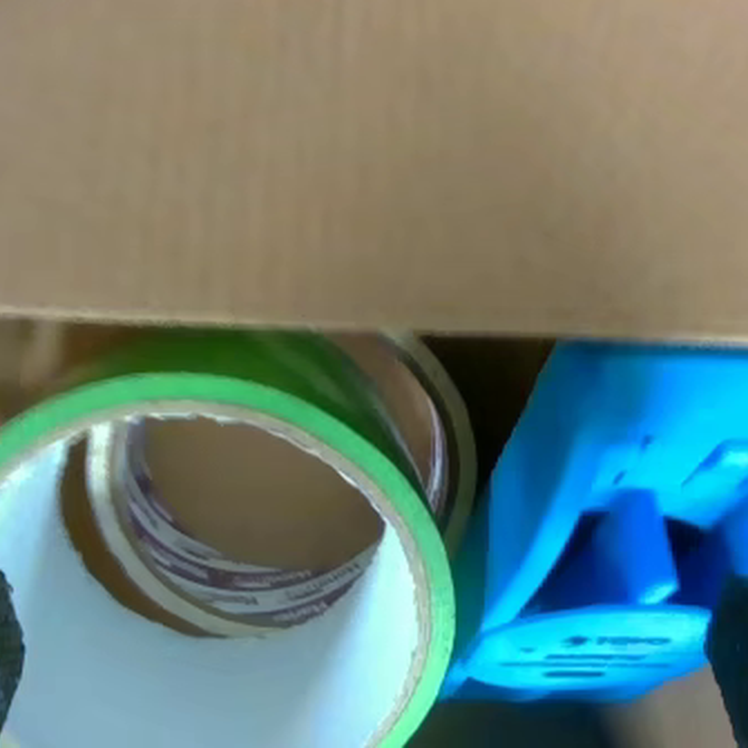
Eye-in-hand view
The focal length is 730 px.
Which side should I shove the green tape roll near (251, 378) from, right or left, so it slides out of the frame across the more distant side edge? left
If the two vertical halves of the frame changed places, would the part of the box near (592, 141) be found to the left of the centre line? yes
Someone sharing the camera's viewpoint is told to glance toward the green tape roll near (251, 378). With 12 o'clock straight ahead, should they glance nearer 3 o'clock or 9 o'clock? 9 o'clock
